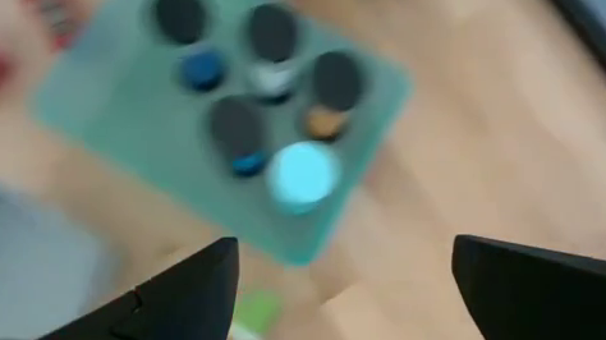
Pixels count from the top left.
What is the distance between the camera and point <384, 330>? 0.372 metres
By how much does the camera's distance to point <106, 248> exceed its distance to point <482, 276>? 0.278 metres
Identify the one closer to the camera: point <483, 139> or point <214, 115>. point <214, 115>
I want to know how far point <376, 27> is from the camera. 0.429 metres
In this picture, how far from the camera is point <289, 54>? 0.307 metres
